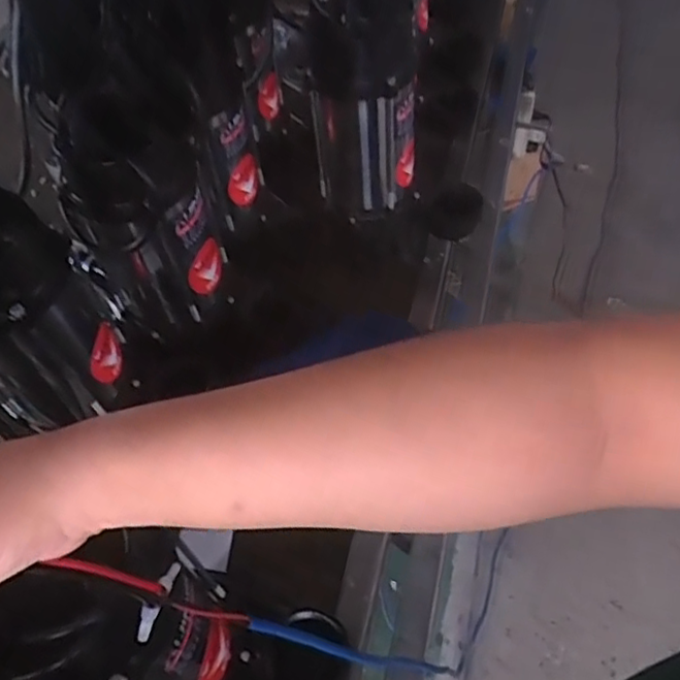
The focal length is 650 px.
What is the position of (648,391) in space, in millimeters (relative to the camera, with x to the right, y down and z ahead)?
(140, 23, 295)

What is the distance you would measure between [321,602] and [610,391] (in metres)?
0.44

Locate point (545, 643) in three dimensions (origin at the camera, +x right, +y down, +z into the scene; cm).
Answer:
(42.6, 62.9, 135.3)

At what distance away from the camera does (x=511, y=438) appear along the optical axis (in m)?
0.30

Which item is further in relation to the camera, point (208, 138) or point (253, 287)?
point (253, 287)

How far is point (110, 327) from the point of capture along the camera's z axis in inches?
27.79

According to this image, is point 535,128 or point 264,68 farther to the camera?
point 535,128

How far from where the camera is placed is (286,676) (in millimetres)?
595

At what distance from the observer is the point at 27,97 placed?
602 millimetres

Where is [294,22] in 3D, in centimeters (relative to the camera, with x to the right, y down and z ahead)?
(-6.7, -46.8, 96.2)

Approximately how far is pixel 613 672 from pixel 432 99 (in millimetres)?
1172

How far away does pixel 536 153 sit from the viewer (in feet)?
5.21

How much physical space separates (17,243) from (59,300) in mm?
81

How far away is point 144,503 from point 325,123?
612 mm

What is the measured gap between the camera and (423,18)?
1117 mm

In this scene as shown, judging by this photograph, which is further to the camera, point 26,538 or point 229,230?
point 229,230

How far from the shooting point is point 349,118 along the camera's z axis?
77.7 cm

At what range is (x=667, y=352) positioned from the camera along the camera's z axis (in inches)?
11.76

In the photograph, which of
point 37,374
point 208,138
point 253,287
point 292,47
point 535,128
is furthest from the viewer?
point 535,128

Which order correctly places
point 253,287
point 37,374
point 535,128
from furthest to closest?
1. point 535,128
2. point 253,287
3. point 37,374

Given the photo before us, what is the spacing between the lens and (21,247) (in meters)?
0.56

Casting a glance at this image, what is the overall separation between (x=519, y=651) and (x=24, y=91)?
133.0cm

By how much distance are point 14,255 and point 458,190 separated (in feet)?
1.93
